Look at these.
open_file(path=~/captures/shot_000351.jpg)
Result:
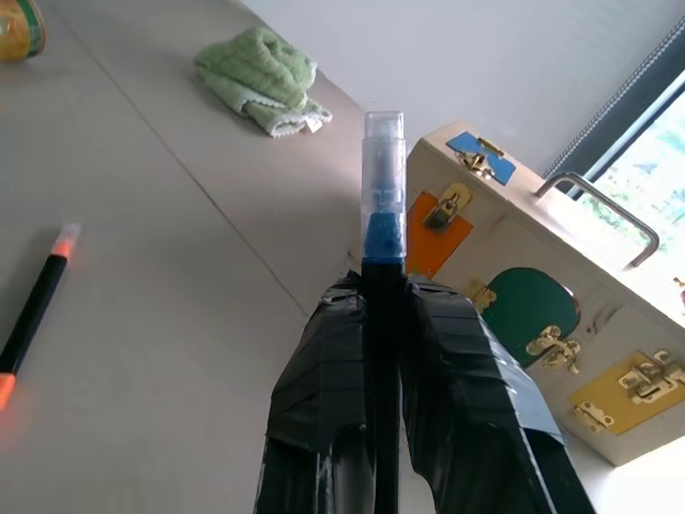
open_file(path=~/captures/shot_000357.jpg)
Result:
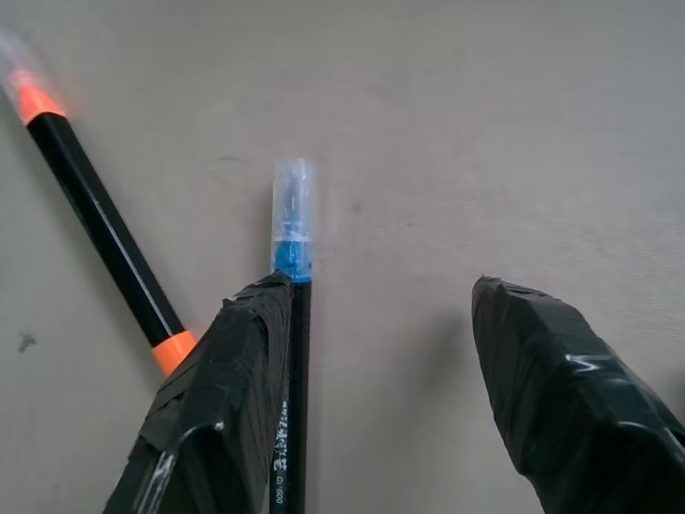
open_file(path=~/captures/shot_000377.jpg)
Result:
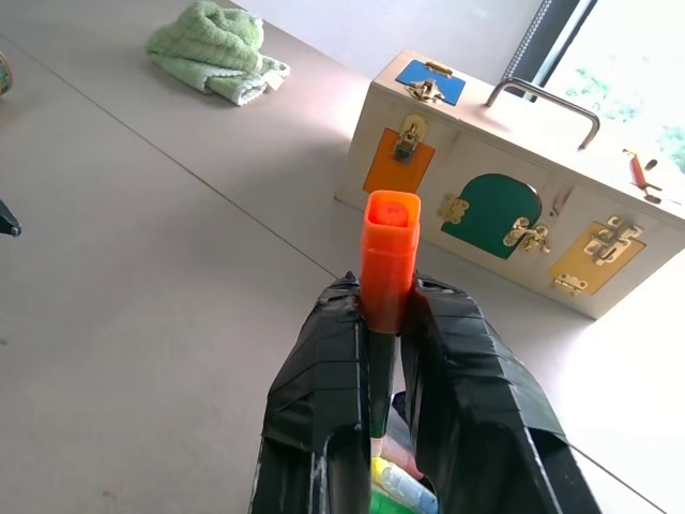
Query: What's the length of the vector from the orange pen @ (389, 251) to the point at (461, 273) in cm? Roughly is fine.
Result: Estimated: 34 cm.
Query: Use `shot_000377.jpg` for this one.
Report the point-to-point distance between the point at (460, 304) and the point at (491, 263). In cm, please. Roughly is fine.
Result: Around 35 cm, point to point.
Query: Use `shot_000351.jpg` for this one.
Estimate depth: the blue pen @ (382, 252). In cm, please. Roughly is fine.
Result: I'd estimate 10 cm.
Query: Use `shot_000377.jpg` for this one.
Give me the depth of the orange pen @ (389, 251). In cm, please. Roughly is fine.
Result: Depth: 8 cm.
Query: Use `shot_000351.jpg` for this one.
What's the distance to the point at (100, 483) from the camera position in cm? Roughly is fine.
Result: Maybe 19 cm.
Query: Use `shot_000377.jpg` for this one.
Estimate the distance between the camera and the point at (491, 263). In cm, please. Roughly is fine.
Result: The point at (491, 263) sits about 41 cm away.
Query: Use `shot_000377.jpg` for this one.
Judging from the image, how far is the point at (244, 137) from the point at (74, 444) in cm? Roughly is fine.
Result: Approximately 33 cm.
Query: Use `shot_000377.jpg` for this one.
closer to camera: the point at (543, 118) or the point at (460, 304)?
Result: The nearer one is the point at (460, 304).
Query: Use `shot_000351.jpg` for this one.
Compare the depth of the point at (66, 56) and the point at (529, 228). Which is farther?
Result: It's the point at (66, 56).
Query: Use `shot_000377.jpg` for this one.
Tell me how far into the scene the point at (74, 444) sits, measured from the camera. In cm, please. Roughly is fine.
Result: Maybe 23 cm.
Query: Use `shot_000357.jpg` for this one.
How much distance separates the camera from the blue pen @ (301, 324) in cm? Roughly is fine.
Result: Close to 11 cm.
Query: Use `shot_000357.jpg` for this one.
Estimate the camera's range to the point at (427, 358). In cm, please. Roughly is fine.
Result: Somewhere near 11 cm.
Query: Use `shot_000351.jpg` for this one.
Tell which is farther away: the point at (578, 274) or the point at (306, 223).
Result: Looks like the point at (306, 223).
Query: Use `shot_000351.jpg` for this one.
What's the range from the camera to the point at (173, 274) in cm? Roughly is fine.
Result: 29 cm or so.
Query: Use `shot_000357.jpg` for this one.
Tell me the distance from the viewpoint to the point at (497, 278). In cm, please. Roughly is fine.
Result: 10 cm, roughly.
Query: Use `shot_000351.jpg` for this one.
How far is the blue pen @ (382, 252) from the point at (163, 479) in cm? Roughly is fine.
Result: I'd say 18 cm.
